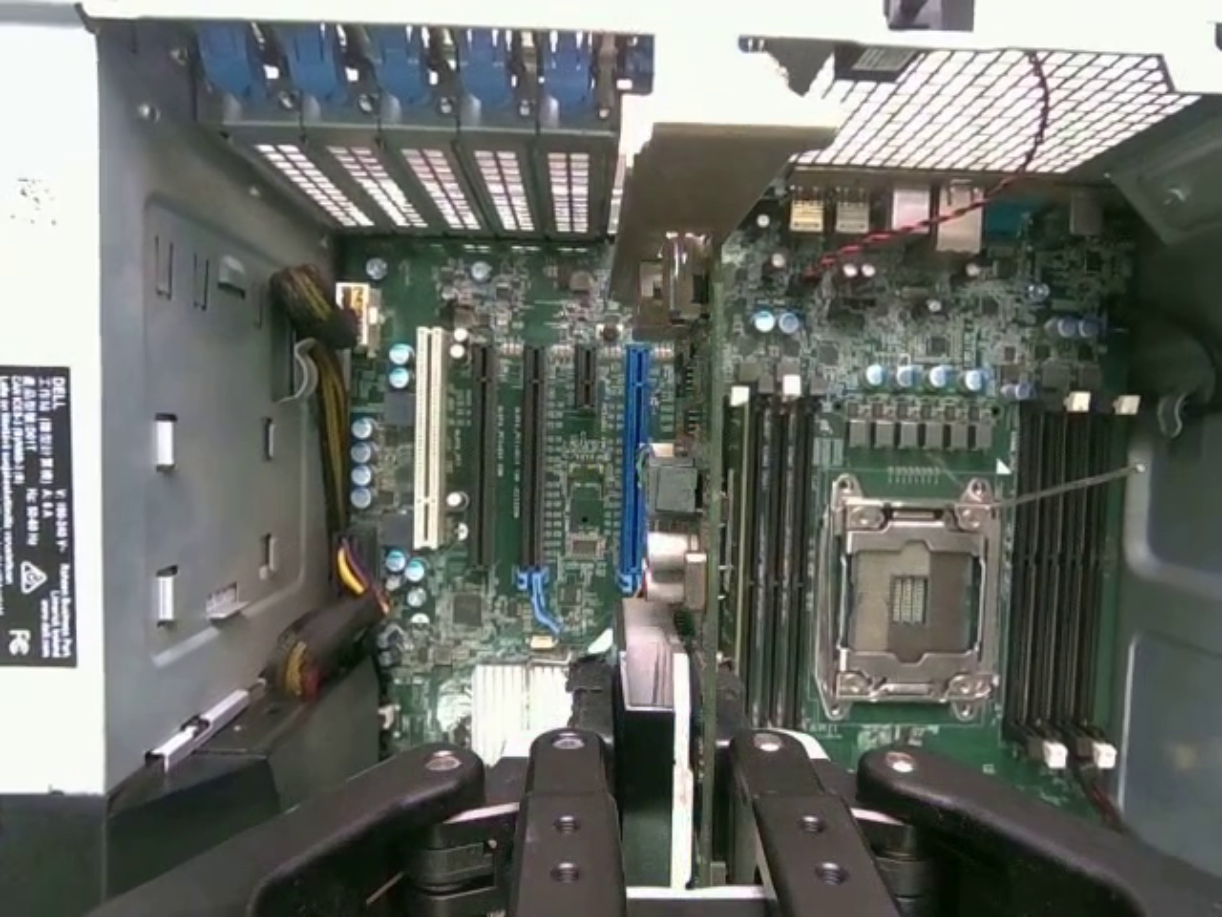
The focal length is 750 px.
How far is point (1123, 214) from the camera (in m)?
0.30
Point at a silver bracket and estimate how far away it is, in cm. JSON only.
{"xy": [650, 705], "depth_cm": 12.1}
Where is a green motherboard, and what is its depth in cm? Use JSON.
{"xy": [480, 575], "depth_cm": 30.5}
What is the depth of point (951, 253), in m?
0.28
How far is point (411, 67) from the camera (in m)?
0.18
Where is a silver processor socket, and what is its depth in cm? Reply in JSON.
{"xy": [907, 595], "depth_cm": 31.0}
